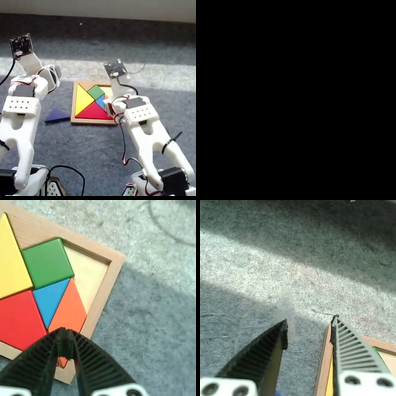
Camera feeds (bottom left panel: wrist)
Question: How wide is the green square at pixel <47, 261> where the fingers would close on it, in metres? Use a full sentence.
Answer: The green square at pixel <47, 261> is roughly 0.035 metres across.

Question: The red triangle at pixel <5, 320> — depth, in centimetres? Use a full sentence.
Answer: In this image, the depth of the red triangle at pixel <5, 320> is roughly 15.3 centimetres.

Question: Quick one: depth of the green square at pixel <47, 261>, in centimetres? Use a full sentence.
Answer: The green square at pixel <47, 261> lies at roughly 15.6 centimetres from the camera.

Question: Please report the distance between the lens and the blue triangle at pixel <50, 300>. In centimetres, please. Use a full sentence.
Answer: The camera sees the blue triangle at pixel <50, 300> at a depth of 15.5 centimetres.

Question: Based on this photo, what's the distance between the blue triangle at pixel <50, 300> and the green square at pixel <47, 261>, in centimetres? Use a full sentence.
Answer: The distance separating the blue triangle at pixel <50, 300> and the green square at pixel <47, 261> is roughly 3.3 centimetres.

